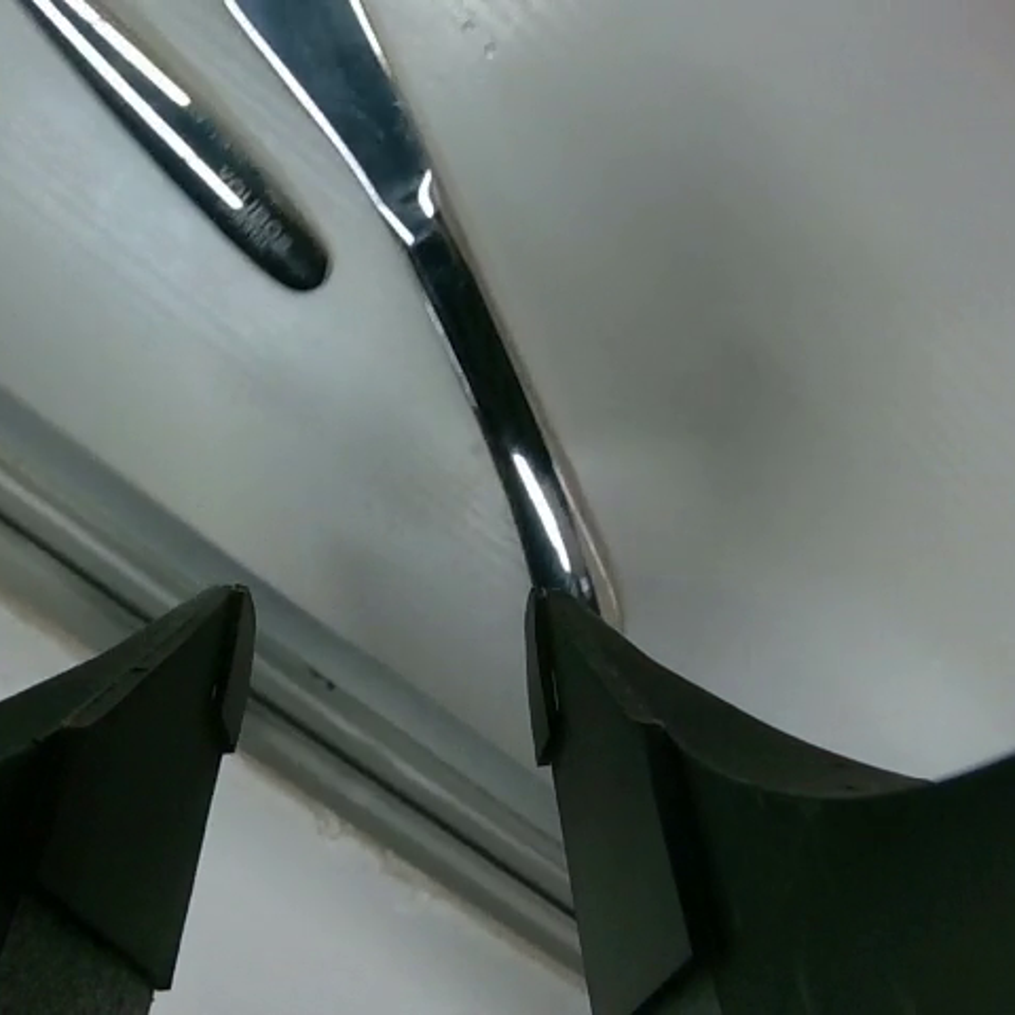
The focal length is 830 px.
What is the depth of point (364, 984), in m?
0.257
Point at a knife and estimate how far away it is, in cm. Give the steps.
Position in the image: (176, 132)
Endpoints: (155, 157), (204, 111)
Apparent size = sqrt((204 - 155)^2 + (157 - 111)^2) = 67 px
Real size: about 1.3 cm
Distance = focal length * real size / apparent size = 830 * 1.3 / 67 = 16.1 cm
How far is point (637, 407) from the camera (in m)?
0.172
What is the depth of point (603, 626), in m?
0.123
